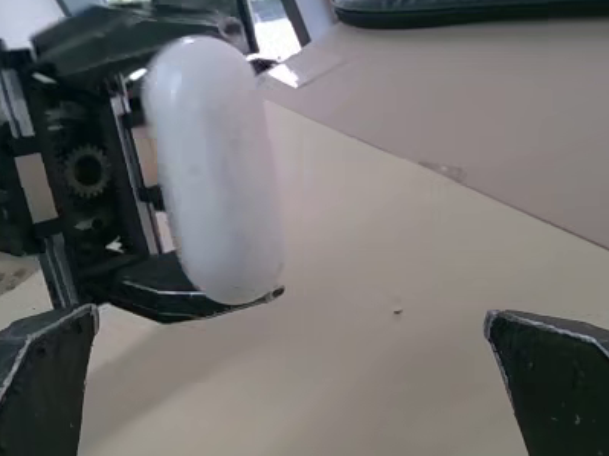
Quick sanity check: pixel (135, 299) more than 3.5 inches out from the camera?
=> Yes.
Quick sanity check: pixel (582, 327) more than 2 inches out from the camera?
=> Yes.
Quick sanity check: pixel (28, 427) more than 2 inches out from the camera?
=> Yes.
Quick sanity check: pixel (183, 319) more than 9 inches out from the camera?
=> No.
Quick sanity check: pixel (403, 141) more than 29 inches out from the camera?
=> No.
